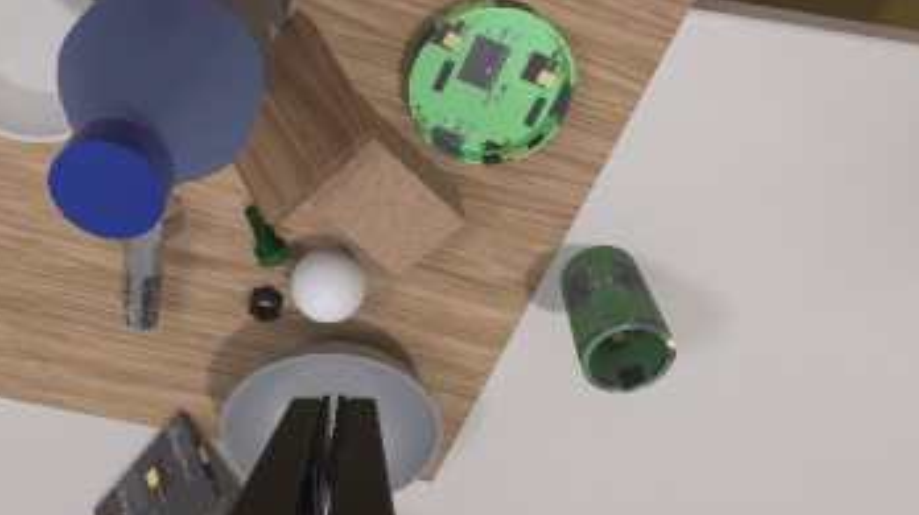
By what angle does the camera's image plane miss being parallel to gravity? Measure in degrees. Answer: 54
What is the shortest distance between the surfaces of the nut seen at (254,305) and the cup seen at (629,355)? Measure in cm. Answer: 16.7
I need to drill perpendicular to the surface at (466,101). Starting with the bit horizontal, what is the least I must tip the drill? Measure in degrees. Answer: 90
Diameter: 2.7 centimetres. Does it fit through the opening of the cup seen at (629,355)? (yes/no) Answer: yes
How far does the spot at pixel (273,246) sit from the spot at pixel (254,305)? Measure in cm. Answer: 4.6
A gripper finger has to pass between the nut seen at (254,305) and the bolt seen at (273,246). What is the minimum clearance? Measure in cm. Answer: 2.3
